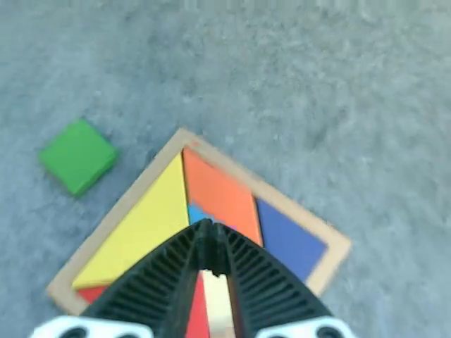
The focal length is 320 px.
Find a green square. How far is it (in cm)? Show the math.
Location: (79, 155)
Endpoints: (57, 136), (99, 177)
Size in the image = √((99 − 57)² + (177 − 136)²) = 59 px
Physical size ≈ 3.7 cm
Distance from the camera = focal length × physical size / size in the image = 320 × 3.7 / 59 = 20.1 cm
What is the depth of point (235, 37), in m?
0.224
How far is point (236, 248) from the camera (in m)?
0.108
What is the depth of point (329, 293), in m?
0.178
